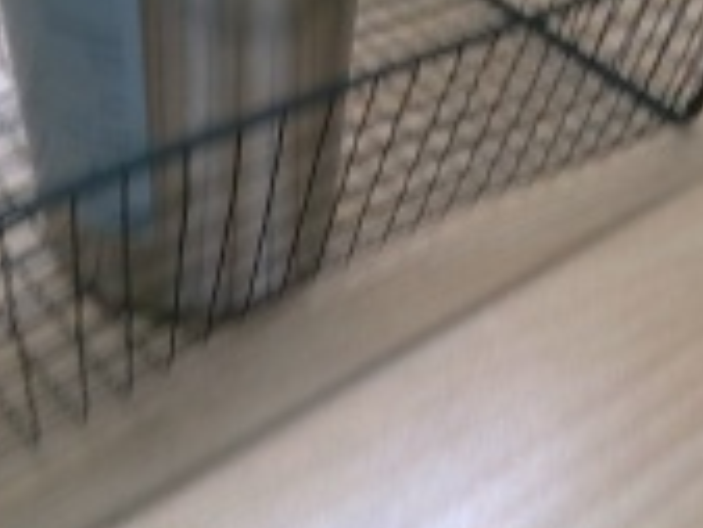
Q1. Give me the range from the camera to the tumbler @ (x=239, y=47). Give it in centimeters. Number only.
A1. 20.1

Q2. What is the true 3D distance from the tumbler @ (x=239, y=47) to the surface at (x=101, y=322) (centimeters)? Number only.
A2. 8.9

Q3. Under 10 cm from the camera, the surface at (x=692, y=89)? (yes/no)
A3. No

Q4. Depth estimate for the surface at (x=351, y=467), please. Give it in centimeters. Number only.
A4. 22.3

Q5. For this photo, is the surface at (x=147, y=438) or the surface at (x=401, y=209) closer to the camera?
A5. surface at (x=147, y=438)

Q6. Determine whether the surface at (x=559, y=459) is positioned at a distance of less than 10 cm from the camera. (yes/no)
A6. No

